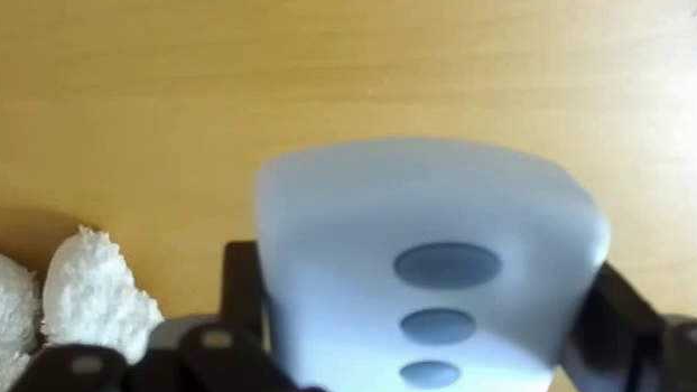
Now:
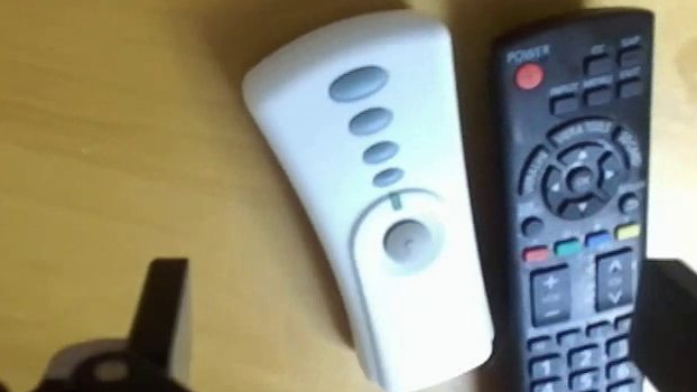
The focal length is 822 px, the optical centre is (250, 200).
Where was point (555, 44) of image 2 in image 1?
out of view
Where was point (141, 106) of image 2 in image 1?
[412, 43]
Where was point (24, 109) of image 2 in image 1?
[313, 70]
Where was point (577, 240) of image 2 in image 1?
out of view
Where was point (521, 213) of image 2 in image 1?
out of view
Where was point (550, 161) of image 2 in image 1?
out of view
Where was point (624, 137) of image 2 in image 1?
out of view
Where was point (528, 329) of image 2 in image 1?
out of view
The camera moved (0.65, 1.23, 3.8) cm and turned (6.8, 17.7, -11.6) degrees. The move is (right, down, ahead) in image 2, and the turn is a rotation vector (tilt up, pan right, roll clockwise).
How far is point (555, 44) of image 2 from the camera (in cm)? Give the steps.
Match in image 1: out of view, so can't triangulate
Estimated depth ~ 23.6 cm
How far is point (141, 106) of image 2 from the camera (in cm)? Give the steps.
Match in image 1: (412, 43)
Lens distortion: small
With the camera's turn undone = (412, 43) rotated by (-6.8, -17.7, 11.6) degrees = (174, 153)
Parallax in y = 153 - 106 = 47 px
Pixels from centre = 153 - 200 = -47 px
Depth = (focal length * move down - pixels from centre * move ahead) / parallax = (822 * 1.23 - (-47) * 3.8) / 47 = (1011.06 - (-178.6)) / 47 = 1189.66 / 47 = 25.3 cm
